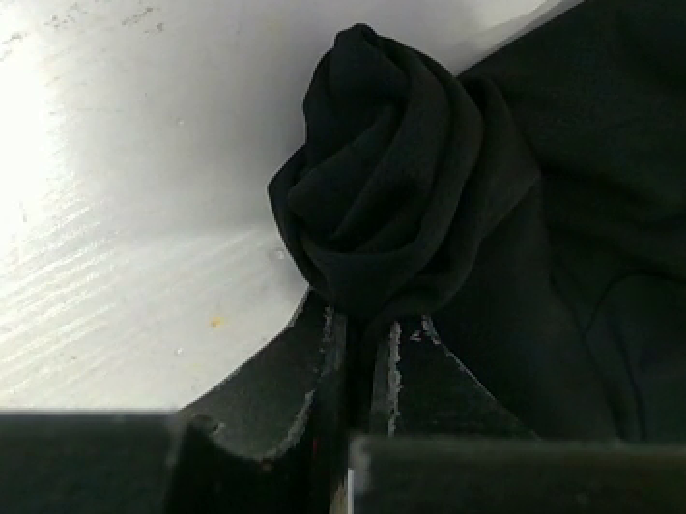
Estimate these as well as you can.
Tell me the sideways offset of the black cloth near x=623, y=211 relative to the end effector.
It comes to 0.057 m right.
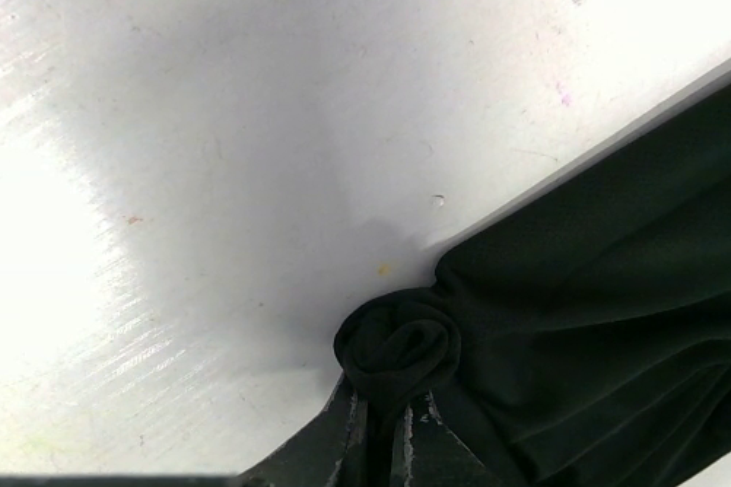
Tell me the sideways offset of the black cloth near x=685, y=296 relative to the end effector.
It comes to 0.085 m right.
